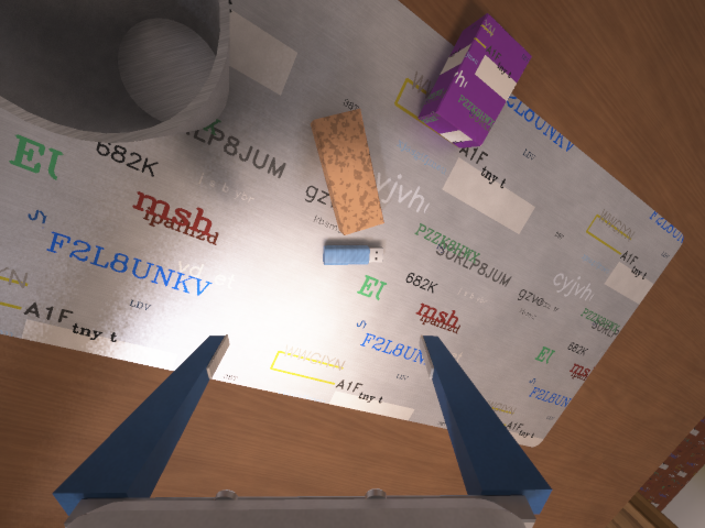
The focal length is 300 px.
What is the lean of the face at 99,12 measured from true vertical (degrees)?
about 8°

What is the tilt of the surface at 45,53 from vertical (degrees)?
about 8°

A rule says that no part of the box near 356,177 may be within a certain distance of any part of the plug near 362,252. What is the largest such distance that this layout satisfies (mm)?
about 11 millimetres

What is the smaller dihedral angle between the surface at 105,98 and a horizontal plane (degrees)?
about 82°

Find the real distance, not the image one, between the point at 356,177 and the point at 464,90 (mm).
about 88 millimetres

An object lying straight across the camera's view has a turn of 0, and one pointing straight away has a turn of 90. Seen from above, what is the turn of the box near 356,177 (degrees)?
about 76°

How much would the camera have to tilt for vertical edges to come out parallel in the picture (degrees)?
about 67°

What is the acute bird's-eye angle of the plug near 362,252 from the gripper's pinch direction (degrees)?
about 3°

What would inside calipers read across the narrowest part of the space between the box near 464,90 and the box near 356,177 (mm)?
about 46 millimetres

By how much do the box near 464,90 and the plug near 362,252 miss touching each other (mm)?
about 95 millimetres

